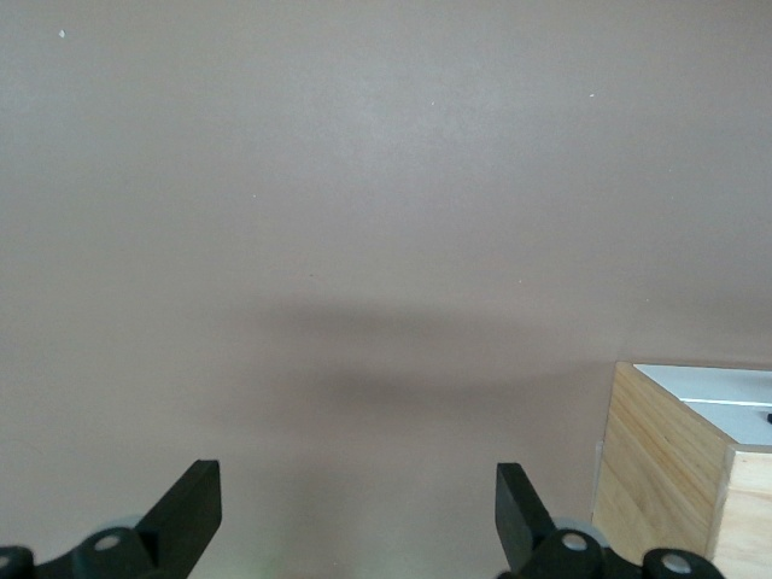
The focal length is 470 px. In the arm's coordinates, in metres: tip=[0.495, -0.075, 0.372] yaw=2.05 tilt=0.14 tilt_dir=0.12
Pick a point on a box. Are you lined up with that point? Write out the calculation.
Box: pixel (656, 463)
Where the gripper would land: (396, 276)
Offset right in the image ≈ 0.251 m
Offset up in the image ≈ -0.167 m
Image right, in the arm's axes = (cos(yaw), sin(yaw)) = (cos(2.05), sin(2.05)) = (-0.461, 0.887)
Image up, in the arm's axes = (-sin(yaw), cos(yaw)) = (-0.887, -0.461)
Move = offset right × image right + offset up × image up = 0.251 × (-0.461, 0.887) + (-0.167) × (-0.887, -0.461) = (0.032, 0.300) m
Target = tip + move = (0.495, -0.075) + (0.032, 0.300) = (0.527, 0.225) m
Distance to move = √(0.032² + 0.300²) = 0.302 m
Lined up (within 0.02 m)? 0.302 ≥ 0.02, so no
